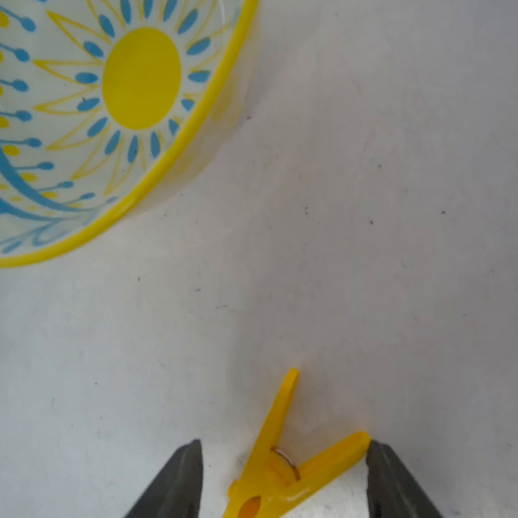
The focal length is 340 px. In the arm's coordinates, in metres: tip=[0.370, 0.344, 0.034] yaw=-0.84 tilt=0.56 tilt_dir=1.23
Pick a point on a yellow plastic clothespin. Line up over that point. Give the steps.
Yellow plastic clothespin: pixel (274, 485)
Going straight down, the gripper lands at: (302, 438)
Gap right in the picture ≈ -0.006 m
Gap up in the picture ≈ -0.012 m
Picture right, in the arm's axes = (cos(yaw), sin(yaw)) = (cos(-0.84), sin(-0.84)) = (0.667, -0.745)
Picture up, in the arm's axes = (-sin(yaw), cos(yaw)) = (0.745, 0.667)
Move = gap right × picture right + gap up × picture up = -0.006 × (0.667, -0.745) + (-0.012) × (0.745, 0.667) = (-0.013, -0.004) m
Target = tip + move = (0.370, 0.344) + (-0.013, -0.004) = (0.357, 0.340) m
Length of the move = √((-0.013)² + (-0.004)²) = 0.014 m
Already lined up (within 0.02 m)? 0.014 < 0.02, so yes
